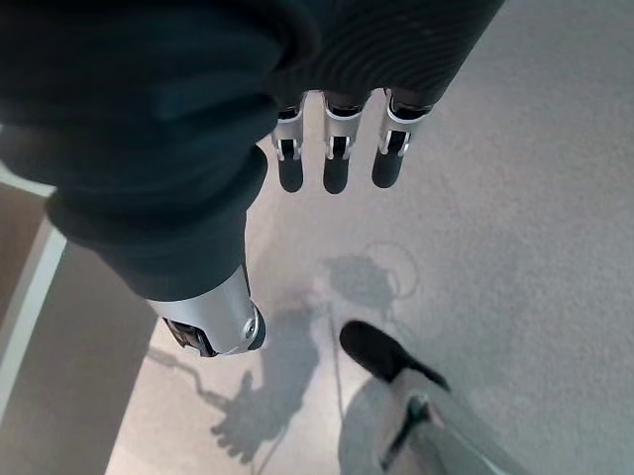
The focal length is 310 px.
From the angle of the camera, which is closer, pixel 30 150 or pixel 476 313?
pixel 30 150

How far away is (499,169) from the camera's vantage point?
542mm

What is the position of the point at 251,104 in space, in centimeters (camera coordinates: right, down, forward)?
(-1.1, -3.1, 6.5)

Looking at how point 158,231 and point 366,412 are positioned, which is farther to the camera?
point 366,412

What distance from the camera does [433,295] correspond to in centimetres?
53.2

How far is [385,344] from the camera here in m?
0.52

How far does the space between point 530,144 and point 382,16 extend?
62.1 centimetres

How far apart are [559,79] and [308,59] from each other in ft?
2.32

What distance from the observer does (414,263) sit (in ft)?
1.79

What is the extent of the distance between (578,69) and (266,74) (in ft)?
2.42

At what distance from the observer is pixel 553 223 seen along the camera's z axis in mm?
511

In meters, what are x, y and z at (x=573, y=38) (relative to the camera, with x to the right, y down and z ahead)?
(0.484, -0.382, 0.549)

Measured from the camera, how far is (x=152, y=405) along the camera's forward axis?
600mm

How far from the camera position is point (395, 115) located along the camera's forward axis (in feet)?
0.44

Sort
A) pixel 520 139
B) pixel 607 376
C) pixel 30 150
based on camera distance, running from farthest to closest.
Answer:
pixel 520 139, pixel 607 376, pixel 30 150

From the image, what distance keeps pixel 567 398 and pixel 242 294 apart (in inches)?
22.97

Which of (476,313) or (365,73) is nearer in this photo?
(365,73)

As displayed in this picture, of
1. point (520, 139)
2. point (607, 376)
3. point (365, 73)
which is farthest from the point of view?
point (520, 139)

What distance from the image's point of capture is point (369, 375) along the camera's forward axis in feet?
1.76

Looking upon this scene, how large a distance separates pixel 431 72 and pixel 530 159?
585 millimetres

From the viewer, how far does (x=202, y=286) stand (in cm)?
9.7

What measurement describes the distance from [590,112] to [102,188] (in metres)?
0.74

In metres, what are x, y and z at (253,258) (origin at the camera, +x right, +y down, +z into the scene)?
(-0.095, 0.013, 0.604)
